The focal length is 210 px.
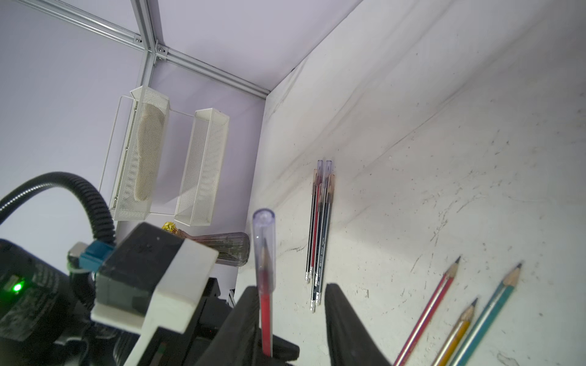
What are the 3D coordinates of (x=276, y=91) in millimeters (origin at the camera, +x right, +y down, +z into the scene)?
(-41, -273, 694)

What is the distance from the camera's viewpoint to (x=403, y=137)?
9.81 inches

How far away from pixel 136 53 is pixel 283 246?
706 millimetres

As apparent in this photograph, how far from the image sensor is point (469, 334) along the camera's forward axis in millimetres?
165

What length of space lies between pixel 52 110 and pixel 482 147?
0.905 m

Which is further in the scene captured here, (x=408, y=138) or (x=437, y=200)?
(x=408, y=138)

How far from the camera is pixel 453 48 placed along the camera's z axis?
0.710ft

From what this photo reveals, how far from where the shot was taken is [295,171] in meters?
0.483

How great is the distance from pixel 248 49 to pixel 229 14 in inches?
4.47

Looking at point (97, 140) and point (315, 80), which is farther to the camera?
point (97, 140)

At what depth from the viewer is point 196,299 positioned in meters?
0.091

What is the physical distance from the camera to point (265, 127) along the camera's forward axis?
73.1 cm

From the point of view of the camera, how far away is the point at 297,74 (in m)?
0.563

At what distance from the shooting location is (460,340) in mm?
170

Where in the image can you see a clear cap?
(264,235)

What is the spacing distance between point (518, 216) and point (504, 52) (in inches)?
5.22

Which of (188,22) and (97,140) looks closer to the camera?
(188,22)

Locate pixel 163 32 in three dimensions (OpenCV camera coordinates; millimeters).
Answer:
(-369, -399, 602)
